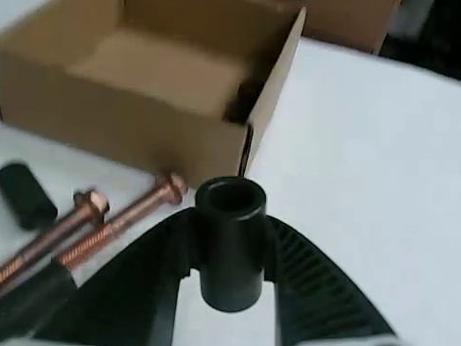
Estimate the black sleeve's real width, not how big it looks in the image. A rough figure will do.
Close to 18 mm.
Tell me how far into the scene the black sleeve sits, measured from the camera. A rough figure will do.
Somewhere near 113 mm.
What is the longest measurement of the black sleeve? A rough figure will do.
around 42 mm
